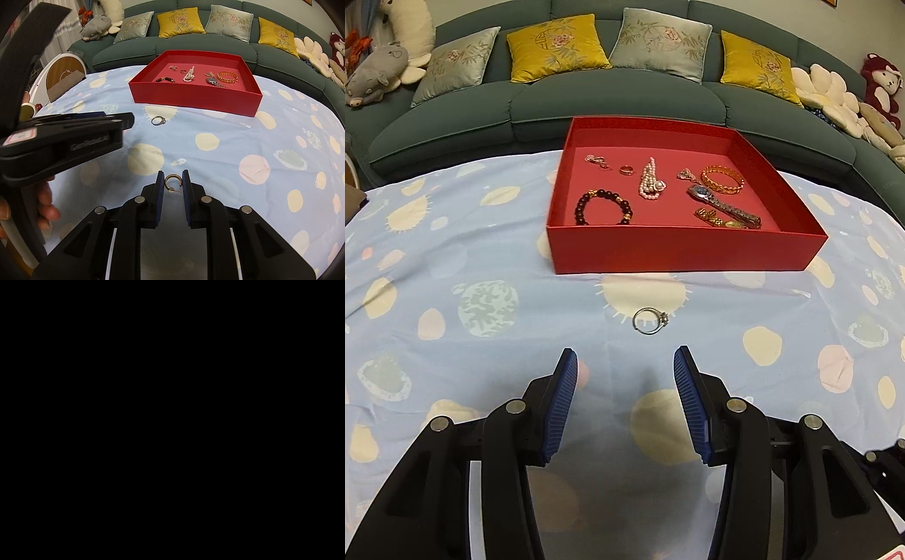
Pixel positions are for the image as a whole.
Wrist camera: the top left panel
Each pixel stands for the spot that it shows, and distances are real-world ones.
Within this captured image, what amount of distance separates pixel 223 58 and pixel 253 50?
60.5cm

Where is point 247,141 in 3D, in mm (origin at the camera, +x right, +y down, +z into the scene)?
(110, 3, 174)

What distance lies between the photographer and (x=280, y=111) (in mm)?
210

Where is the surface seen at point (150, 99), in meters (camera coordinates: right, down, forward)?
(-0.043, -0.077, 0.241)

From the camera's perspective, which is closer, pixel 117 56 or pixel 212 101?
pixel 212 101

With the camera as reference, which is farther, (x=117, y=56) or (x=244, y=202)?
(x=117, y=56)

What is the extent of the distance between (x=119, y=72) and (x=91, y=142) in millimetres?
430

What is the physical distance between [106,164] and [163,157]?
8.6 cm

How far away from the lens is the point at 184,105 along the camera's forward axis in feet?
0.765

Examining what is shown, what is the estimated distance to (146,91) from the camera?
227 millimetres

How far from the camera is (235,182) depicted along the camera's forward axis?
14.1cm

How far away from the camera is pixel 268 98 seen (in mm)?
240

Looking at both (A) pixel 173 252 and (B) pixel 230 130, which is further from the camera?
(B) pixel 230 130

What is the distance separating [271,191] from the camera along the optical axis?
12.3 cm

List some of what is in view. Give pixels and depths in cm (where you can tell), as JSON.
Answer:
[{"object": "silver ring", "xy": [158, 120]}, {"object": "red tray", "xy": [194, 99], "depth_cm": 21.4}, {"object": "gold hoop earring", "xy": [173, 180]}]

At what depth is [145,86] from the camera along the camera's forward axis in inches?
8.59

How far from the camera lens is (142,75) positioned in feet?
0.860

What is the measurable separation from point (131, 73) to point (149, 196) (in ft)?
1.336
